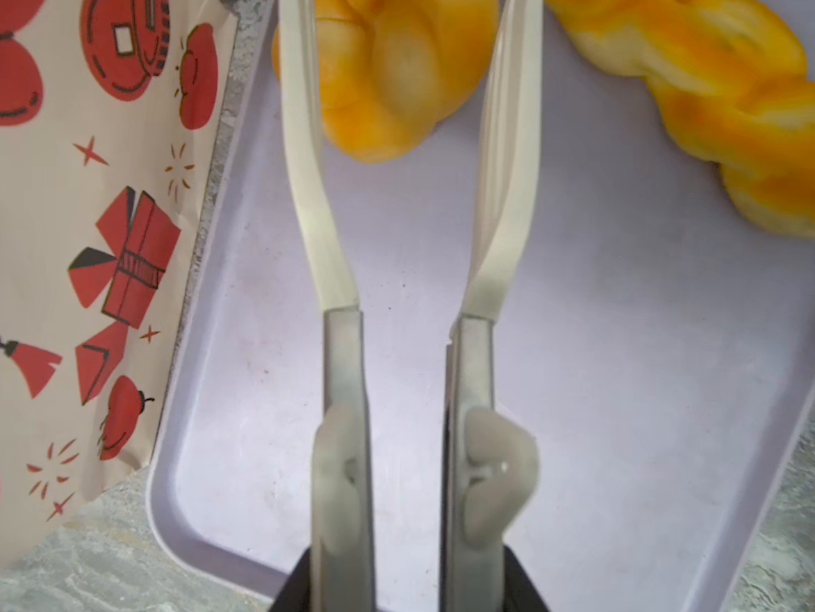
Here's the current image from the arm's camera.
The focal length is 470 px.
### Tell me whether the jaws would still fall short of the long orange-golden twisted loaf at (705, 65) once pushed 10in along their axis. Yes or no?
No

### Which horizontal and vertical shift centers the end effector on the long orange-golden twisted loaf at (705, 65)?
It needs 4.1in to the right and 3.4in up.

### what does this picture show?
a gripper with two pale fingers reaches over a light purple tray holding two golden bread-like pieces, with a red-printed paper or bag to the left and a grey marbled surface below.

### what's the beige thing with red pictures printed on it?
a printed paper sheet or bag

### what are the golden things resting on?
they're resting on a pale lavender tray.

